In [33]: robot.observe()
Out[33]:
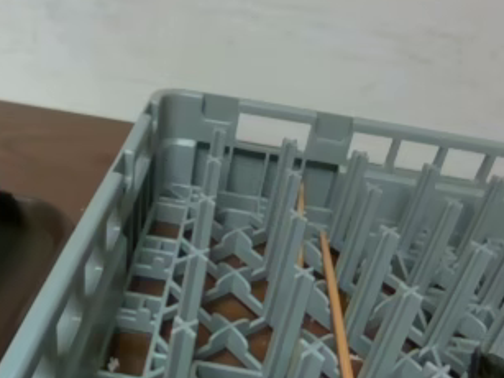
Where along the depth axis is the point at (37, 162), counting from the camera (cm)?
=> 49.3 cm
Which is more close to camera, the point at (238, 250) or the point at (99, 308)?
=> the point at (99, 308)
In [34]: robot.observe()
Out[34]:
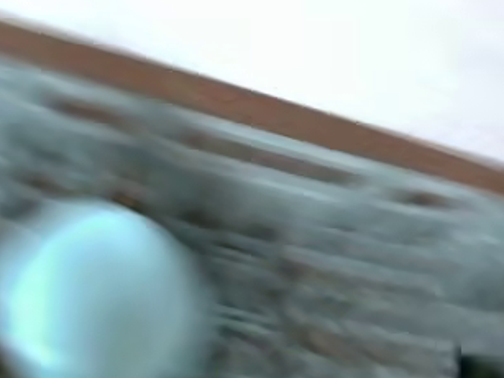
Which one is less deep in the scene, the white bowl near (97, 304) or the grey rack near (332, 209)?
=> the white bowl
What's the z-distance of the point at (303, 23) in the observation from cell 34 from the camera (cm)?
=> 49.7 cm
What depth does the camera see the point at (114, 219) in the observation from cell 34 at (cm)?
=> 30.4 cm
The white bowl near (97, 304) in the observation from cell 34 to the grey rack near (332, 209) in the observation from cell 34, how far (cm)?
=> 20.9 cm
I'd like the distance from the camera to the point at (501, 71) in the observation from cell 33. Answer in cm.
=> 57.5 cm
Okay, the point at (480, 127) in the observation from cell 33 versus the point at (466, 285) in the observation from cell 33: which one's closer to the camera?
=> the point at (466, 285) in the observation from cell 33
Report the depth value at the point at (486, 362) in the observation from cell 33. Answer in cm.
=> 9.5 cm
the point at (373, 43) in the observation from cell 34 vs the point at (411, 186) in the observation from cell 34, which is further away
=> the point at (373, 43) in the observation from cell 34
